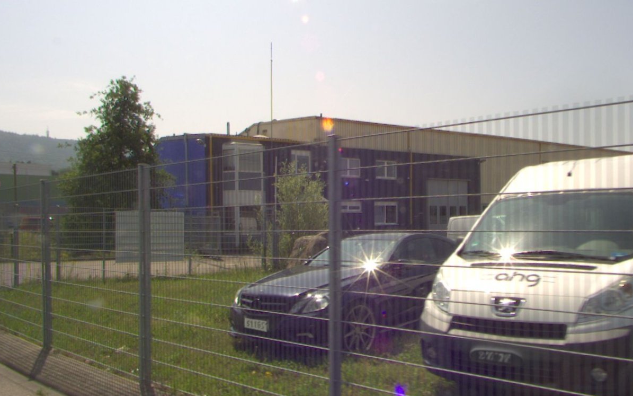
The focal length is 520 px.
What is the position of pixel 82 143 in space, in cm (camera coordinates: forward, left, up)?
(3113, 1330, 292)

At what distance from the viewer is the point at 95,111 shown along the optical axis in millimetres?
32117

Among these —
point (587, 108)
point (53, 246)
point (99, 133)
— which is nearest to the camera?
point (587, 108)

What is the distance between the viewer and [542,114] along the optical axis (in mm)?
2668

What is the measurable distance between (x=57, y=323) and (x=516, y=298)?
23.9 feet

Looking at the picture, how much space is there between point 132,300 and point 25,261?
11.0 ft

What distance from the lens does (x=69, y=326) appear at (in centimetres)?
801

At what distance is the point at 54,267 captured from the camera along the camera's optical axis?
266 inches

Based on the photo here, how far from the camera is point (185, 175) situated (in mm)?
35032

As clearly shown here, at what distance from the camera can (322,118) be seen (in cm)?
3481

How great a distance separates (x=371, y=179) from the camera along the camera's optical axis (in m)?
36.5

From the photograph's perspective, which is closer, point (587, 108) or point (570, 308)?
point (587, 108)

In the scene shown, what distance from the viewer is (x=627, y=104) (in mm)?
2424

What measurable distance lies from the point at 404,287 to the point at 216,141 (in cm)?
2925

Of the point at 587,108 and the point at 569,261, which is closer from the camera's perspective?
the point at 587,108

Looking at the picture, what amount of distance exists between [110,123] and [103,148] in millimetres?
1712

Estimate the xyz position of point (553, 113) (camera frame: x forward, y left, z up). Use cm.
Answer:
(263, -123, 42)

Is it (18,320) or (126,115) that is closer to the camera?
(18,320)

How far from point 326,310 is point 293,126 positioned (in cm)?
3279

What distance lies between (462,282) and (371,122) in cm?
3305

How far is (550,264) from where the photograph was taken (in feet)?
13.4

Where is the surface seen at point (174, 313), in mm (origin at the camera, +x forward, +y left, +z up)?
(8762, 2343, -1846)

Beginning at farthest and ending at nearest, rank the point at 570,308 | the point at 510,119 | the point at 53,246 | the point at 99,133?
1. the point at 99,133
2. the point at 53,246
3. the point at 570,308
4. the point at 510,119
